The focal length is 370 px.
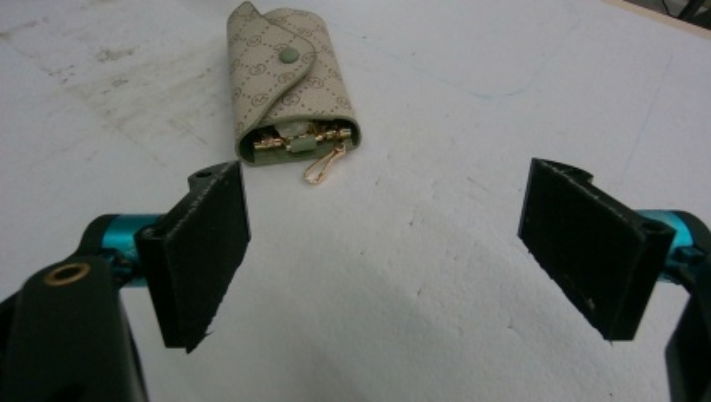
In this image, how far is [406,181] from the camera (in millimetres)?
183

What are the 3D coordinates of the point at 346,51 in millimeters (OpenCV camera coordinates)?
(-5, -103, 247)

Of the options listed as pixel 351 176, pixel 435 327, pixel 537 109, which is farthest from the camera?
pixel 537 109

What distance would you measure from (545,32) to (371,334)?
0.273 meters

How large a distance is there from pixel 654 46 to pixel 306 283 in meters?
0.327

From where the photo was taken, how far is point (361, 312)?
0.467ft

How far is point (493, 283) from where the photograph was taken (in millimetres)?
154

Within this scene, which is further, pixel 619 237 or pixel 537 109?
pixel 537 109

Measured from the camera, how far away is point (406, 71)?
23.9cm

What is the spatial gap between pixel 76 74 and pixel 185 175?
0.364 feet

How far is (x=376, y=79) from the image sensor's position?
0.231 m

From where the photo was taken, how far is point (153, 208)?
16.1cm

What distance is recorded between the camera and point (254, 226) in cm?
16.1

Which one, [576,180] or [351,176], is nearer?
[576,180]

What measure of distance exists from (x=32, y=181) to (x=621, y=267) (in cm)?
22.3

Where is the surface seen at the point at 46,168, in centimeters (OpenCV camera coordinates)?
(-14.6, -1.6, 17.1)

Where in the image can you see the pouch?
[287, 89]

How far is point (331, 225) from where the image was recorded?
0.541ft
